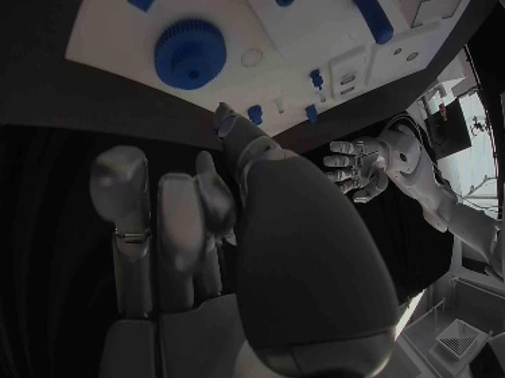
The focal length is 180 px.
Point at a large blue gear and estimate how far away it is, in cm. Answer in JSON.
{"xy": [189, 54], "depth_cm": 11.5}
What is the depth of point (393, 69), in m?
0.23
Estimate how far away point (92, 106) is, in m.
0.14
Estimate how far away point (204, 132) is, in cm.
29.4
